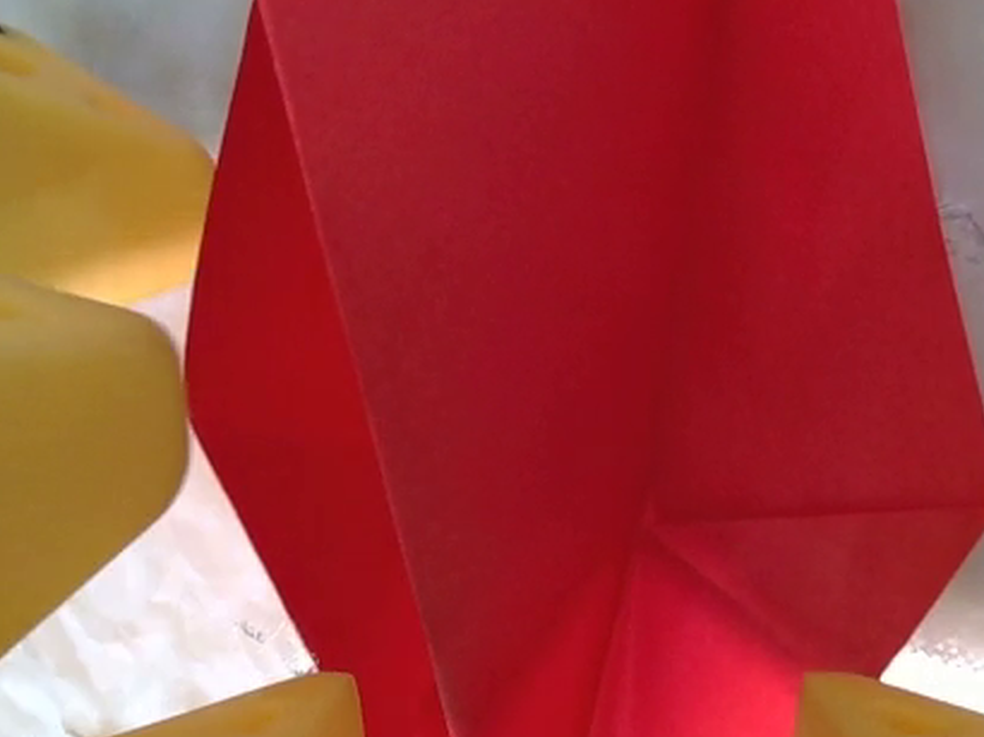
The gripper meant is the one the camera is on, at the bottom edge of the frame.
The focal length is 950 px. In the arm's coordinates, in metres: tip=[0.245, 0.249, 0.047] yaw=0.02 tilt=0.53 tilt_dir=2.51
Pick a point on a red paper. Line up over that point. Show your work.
Red paper: pixel (673, 121)
Spot straight below the gripper: (677, 610)
Offset right in the picture: about 0.000 m
Offset up in the picture: about 0.059 m
Picture right, in the arm's axes = (cos(yaw), sin(yaw)) = (cos(0.02), sin(0.02)) = (1.000, 0.020)
Picture up, in the arm's axes = (-sin(yaw), cos(yaw)) = (-0.020, 1.000)
Move = offset right * picture right + offset up * picture up = 0.000 * (1.000, 0.020) + 0.059 * (-0.020, 1.000) = (-0.001, 0.059) m
New position = tip + move = (0.245, 0.249) + (-0.001, 0.059) = (0.244, 0.308) m
Length of the move = sqrt((-0.001)^2 + 0.059^2) = 0.059 m
Already lined up (within 0.02 m)? 0.059 >= 0.02, so no
